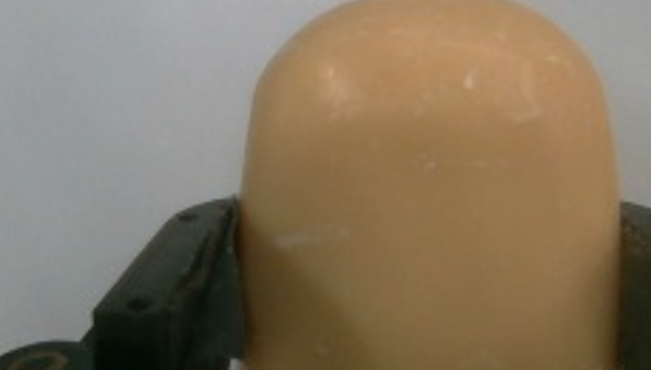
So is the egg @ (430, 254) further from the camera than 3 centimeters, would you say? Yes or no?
Yes.
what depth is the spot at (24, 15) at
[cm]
Roughly 16.3 centimeters.
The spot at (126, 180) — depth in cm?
Roughly 15.8 centimeters.
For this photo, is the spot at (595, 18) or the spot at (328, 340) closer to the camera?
The spot at (328, 340).
